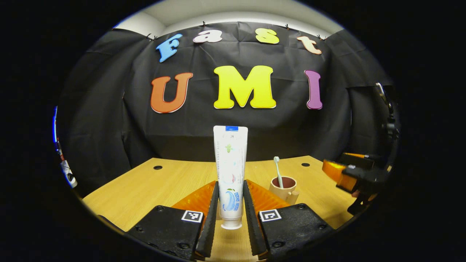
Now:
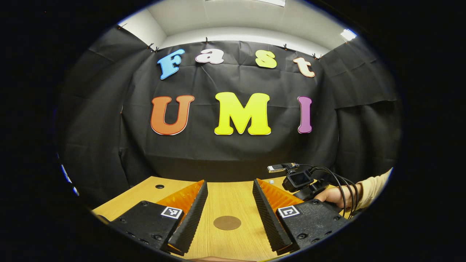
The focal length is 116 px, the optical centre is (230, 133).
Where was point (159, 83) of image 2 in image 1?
[158, 65]
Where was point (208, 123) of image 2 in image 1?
[207, 98]
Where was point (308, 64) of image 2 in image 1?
[314, 43]
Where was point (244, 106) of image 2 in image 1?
[245, 78]
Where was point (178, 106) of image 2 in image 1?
[177, 84]
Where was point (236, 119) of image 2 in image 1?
[237, 92]
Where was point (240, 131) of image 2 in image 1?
[241, 104]
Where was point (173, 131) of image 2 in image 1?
[172, 108]
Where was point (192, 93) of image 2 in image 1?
[191, 70]
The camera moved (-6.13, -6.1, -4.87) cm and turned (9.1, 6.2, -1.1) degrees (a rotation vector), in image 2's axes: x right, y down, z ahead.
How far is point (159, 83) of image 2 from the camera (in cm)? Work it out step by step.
Match in image 1: (158, 65)
Lens distortion: too large to triangulate
Estimated depth ≈ 64.6 cm
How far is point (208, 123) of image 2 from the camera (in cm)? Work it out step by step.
Match in image 1: (207, 98)
Lens distortion: too large to triangulate
Estimated depth ≈ 67.4 cm
